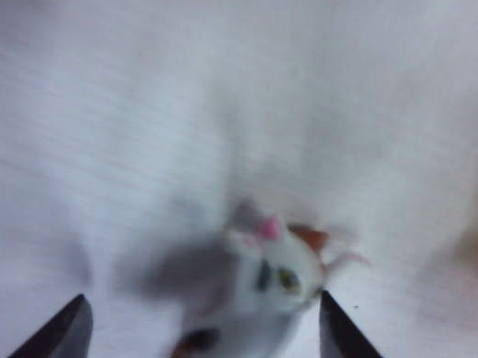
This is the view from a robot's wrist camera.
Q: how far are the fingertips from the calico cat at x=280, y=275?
21 mm
